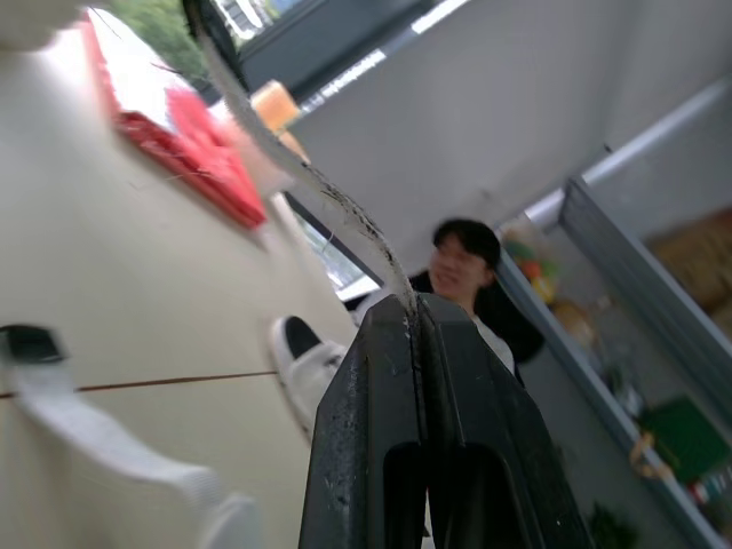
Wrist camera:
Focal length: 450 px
Question: How far from the camera would you say point (380, 249) is?
Answer: 8.5 cm

Question: How far from the camera would you say point (238, 177) is?
Answer: 50.6 cm

Question: How far from the camera would you say point (61, 400) is?
Answer: 16.9 cm

Question: How far from the camera would you say point (388, 304) is?
Answer: 8.5 cm

Question: How far from the camera would you say point (265, 244) is?
Answer: 52.5 cm

